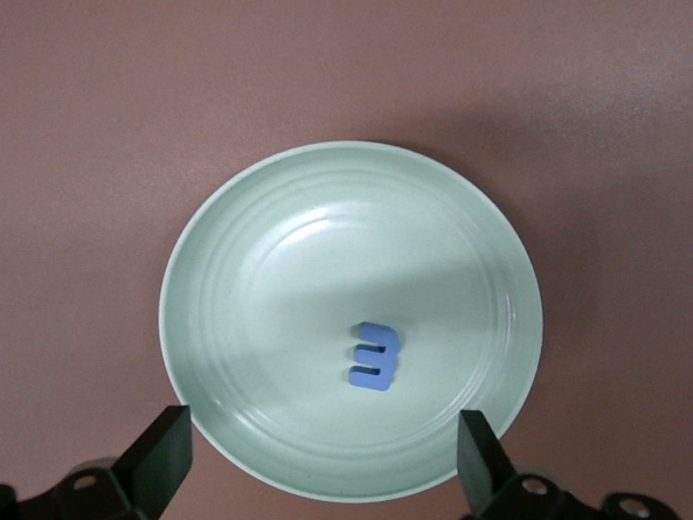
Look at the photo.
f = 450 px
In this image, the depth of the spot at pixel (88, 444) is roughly 29 cm.
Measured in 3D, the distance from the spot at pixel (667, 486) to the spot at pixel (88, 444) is 36 cm.
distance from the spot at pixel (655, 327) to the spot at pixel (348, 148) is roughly 20 cm
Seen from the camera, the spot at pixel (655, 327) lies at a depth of 25 cm.
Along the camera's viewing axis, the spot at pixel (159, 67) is 24 cm out.
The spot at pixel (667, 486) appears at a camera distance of 27 cm.
